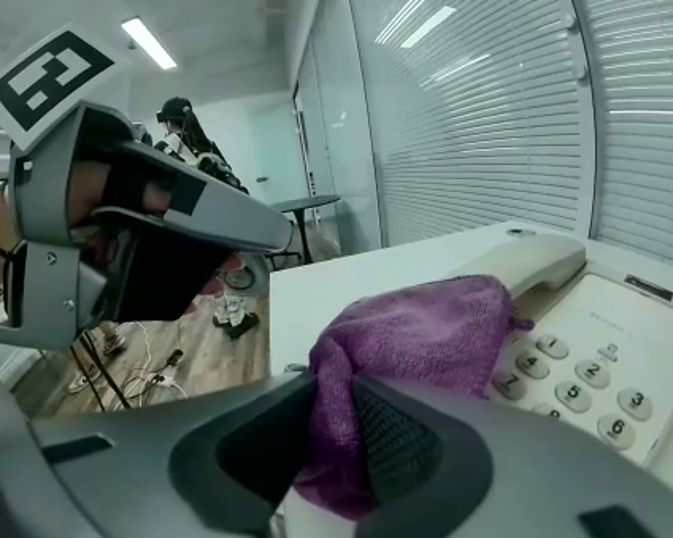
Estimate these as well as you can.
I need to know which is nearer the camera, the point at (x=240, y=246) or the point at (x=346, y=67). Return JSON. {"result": "point at (x=240, y=246)"}
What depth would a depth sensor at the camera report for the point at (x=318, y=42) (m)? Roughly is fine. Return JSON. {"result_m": 1.7}
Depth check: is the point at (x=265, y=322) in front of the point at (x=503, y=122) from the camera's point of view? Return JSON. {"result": false}
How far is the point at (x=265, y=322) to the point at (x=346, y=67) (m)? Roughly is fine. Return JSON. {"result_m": 1.9}
